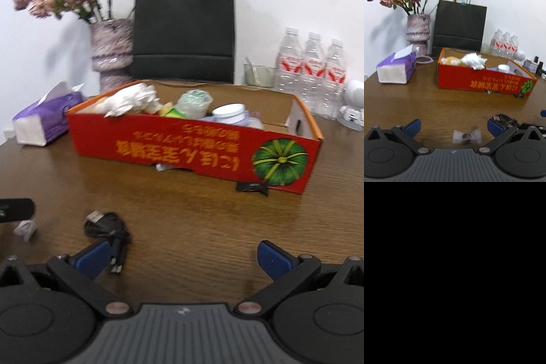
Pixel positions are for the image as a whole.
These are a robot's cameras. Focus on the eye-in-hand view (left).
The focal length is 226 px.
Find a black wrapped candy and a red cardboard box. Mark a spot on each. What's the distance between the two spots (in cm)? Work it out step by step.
Black wrapped candy: pixel (253, 187), depth ≈ 23.4 cm
Red cardboard box: pixel (184, 152), depth ≈ 25.0 cm
Difference across the image ≈ 8.4 cm
Depth difference = 25.0 - 23.4 = 1.6 cm
Straight-line distance = sqrt(difference across the image^2 + depth difference^2) = sqrt(8.4^2 + 1.6^2) = 8.6 cm
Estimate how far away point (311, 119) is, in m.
0.240
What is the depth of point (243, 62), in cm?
52.1
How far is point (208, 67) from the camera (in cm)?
45.6
